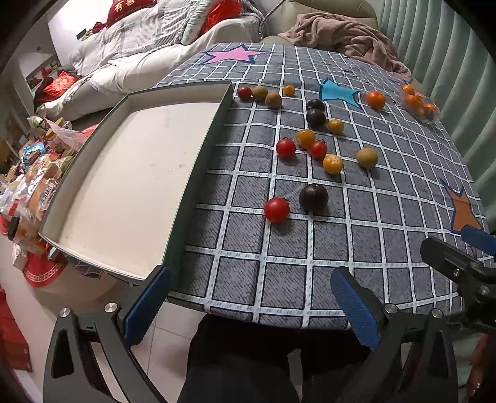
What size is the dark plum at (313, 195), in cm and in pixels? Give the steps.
Real size ~ 2.7 cm
Endpoints: (311, 213), (316, 183)
Size in the image = sqrt((316 - 311)**2 + (213 - 183)**2) = 30 px
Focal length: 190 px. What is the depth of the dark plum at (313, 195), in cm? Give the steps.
Depth = focal length * real size / size in the image = 190 * 2.7 / 30 = 17.1 cm
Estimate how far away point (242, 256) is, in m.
0.16
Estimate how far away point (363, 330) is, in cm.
6.1
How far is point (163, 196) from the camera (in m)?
0.18
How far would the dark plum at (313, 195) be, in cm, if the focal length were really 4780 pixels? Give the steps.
Depth = focal length * real size / size in the image = 4780 * 2.7 / 30 = 430.2 cm
